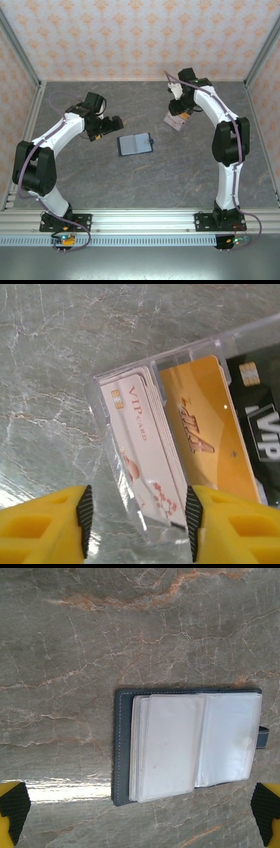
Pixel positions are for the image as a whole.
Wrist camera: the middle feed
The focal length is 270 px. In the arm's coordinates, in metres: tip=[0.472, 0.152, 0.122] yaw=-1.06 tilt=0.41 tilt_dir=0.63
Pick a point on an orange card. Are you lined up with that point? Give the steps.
Orange card: pixel (208, 426)
Spot straight below the gripper: (144, 453)
Error right in the picture ≈ 0.034 m
Error up in the picture ≈ 0.018 m
Picture right, in the arm's axes = (cos(yaw), sin(yaw)) = (cos(-1.06), sin(-1.06)) = (0.489, -0.872)
Picture up, in the arm's axes = (-sin(yaw), cos(yaw)) = (0.872, 0.489)
Move = error right * picture right + error up * picture up = 0.034 * (0.489, -0.872) + 0.018 * (0.872, 0.489) = (0.032, -0.021) m
Target = tip + move = (0.472, 0.152) + (0.032, -0.021) = (0.504, 0.131) m
Distance to move = sqrt(0.032^2 + (-0.021)^2) = 0.038 m
Lined up (within 0.02 m)? 0.038 >= 0.02, so no
